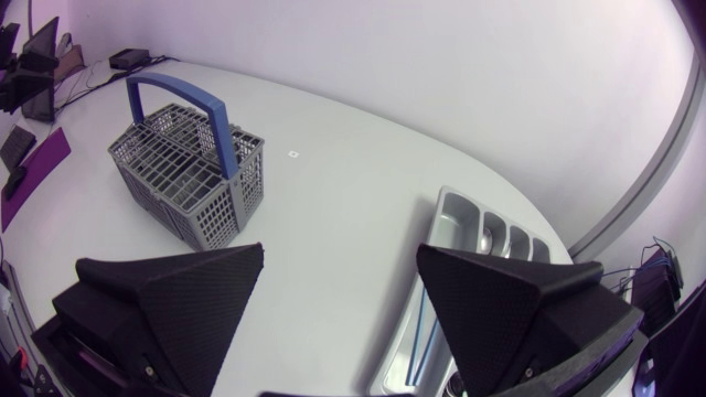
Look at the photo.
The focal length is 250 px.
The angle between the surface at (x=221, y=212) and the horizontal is 87°.
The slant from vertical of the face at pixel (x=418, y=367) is 83°.
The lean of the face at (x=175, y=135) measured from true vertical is 88°.
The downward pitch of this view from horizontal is 48°.
